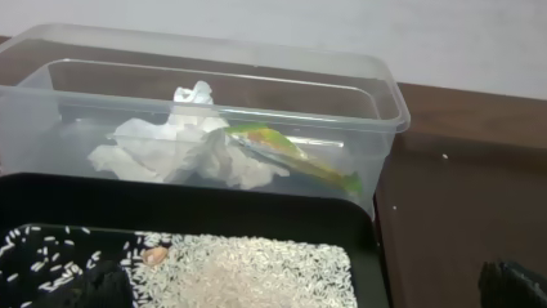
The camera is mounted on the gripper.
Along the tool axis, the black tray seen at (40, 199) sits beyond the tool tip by 17.6cm.
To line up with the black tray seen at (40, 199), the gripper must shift left.
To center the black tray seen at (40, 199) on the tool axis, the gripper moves 18.8cm left and 10.1cm down.
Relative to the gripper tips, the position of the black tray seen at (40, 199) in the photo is higher.
